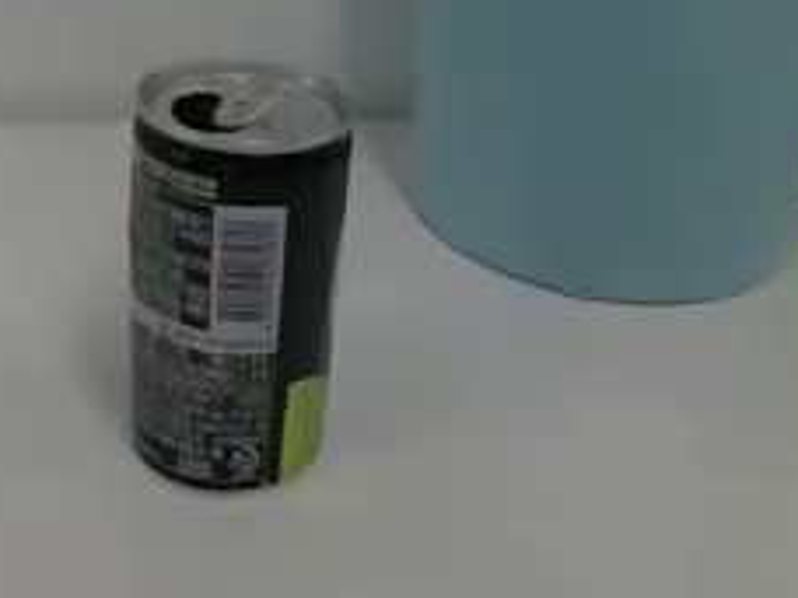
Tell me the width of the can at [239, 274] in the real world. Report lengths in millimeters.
Best guess: 50 mm.
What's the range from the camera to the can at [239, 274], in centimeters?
That's 32.8 cm.
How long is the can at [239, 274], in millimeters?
111 mm.
